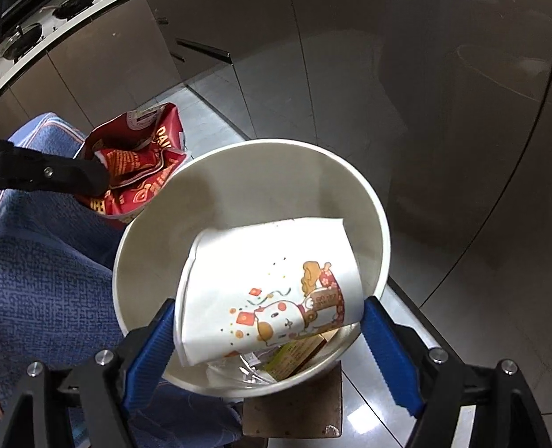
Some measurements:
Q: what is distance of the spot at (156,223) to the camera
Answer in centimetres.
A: 22.2 cm
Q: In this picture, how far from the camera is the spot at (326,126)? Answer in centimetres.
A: 44.5 cm
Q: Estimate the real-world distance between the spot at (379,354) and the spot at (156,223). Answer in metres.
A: 0.202 m
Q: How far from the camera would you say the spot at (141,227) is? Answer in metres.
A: 0.207 m
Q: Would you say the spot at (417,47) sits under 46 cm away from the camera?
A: yes
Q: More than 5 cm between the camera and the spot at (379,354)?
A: yes
